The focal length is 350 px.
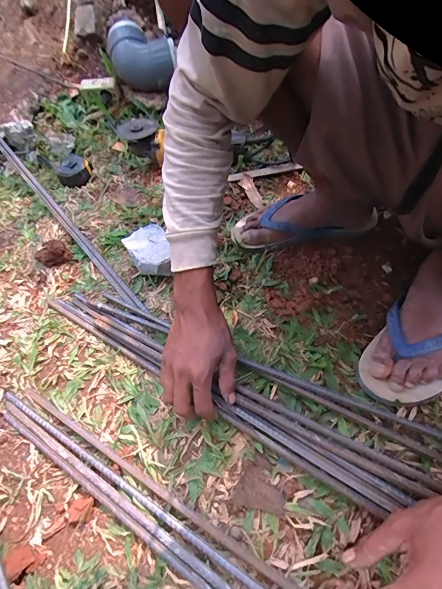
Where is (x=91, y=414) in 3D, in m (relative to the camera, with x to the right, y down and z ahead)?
(-0.181, 0.167, 0.488)

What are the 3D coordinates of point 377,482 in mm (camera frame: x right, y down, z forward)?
(176, 210, 393)

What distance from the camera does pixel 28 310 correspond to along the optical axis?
60.3 centimetres

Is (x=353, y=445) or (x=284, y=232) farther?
(x=284, y=232)

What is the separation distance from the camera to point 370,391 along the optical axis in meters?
0.454

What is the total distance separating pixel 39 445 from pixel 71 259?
347mm

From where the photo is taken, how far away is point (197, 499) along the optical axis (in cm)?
41.8

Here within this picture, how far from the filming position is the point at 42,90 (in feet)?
3.713

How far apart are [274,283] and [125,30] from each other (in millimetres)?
938

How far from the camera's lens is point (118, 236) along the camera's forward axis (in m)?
0.714

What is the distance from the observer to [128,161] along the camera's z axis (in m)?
0.927

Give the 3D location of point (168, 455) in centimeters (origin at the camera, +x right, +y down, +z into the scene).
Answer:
(-6.6, 20.5, 44.5)

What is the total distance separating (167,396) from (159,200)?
1.574 ft

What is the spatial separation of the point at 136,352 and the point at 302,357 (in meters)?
0.246

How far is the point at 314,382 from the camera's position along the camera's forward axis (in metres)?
0.482

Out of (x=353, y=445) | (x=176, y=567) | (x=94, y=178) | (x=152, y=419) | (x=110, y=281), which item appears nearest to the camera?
(x=176, y=567)

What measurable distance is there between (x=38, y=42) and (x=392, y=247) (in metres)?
1.475

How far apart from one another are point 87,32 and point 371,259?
4.394 ft

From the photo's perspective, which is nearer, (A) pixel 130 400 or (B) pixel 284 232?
(A) pixel 130 400

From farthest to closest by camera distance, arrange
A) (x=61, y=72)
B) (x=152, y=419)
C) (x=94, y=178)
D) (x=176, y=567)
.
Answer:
(x=61, y=72) → (x=94, y=178) → (x=152, y=419) → (x=176, y=567)

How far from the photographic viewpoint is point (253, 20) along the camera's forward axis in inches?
11.89

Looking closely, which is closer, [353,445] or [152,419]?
[353,445]

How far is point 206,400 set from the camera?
1.377ft
